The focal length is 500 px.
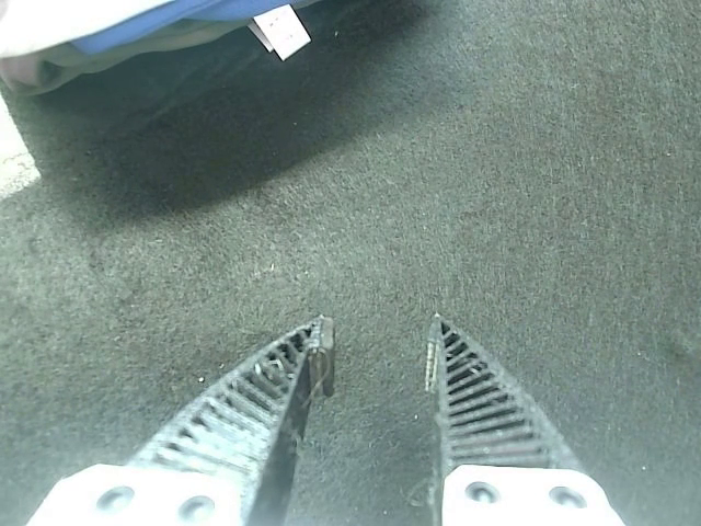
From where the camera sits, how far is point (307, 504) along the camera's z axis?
0.478 ft

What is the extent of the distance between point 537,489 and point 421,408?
0.08 meters

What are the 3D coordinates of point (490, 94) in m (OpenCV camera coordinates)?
(0.056, -0.062, 0.193)

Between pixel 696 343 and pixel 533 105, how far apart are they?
0.10 m

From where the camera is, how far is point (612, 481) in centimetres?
15.0

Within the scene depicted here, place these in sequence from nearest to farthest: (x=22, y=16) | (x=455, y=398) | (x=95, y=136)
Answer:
(x=455, y=398) → (x=22, y=16) → (x=95, y=136)

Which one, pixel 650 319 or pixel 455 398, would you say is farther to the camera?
pixel 650 319

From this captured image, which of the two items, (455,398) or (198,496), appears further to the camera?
(455,398)

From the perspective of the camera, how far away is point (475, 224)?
0.577 feet

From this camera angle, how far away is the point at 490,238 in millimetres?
174

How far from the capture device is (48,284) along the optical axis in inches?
6.63

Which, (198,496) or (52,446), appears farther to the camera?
(52,446)

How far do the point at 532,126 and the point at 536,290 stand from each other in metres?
0.06

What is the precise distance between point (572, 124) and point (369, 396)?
0.416 feet

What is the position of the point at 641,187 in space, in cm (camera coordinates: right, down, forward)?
(10.8, -2.4, 18.1)

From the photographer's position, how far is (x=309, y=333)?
0.13 metres

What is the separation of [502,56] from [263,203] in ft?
0.37

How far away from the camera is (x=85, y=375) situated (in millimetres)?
160

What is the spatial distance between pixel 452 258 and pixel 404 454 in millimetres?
65

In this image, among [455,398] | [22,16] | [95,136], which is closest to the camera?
[455,398]

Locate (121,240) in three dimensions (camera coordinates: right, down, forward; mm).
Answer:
(-78, -5, 173)

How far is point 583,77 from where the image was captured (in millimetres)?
196

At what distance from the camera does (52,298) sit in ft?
0.55
